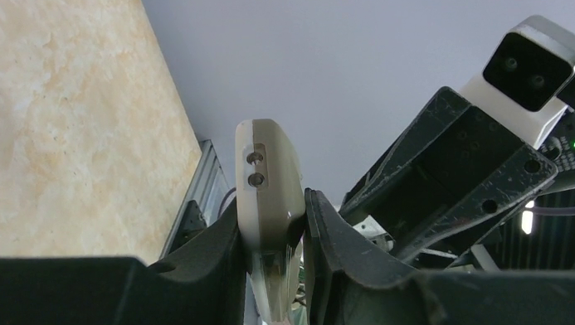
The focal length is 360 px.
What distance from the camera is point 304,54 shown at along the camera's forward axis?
2.367ft

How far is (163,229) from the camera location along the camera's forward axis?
53.4 cm

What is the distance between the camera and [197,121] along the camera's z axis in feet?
2.621

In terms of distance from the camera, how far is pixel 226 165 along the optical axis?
865 millimetres

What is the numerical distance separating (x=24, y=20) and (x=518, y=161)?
435 millimetres

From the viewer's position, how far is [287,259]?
113 millimetres

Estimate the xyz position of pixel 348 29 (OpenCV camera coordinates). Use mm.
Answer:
(118, -261, 696)

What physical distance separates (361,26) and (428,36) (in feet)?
0.448

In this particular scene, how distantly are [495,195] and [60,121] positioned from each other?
392 millimetres

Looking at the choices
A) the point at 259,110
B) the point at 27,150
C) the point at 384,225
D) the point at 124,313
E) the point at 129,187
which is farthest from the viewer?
the point at 259,110

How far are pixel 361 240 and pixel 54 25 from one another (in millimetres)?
431

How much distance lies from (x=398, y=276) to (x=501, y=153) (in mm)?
179

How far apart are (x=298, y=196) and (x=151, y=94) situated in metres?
0.538

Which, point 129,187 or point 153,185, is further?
point 153,185

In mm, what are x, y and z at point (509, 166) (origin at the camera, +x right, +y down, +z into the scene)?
(128, 2, 207)

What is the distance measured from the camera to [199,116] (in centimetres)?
79.2

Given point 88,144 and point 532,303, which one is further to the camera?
point 88,144

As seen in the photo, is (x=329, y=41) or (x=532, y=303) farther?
(x=329, y=41)

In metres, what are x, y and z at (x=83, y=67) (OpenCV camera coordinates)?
(-0.244, -0.113, 0.418)

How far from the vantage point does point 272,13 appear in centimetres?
68.0

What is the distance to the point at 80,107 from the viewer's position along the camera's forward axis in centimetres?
39.7

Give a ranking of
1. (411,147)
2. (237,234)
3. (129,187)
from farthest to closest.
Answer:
(129,187), (411,147), (237,234)

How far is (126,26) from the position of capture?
545mm
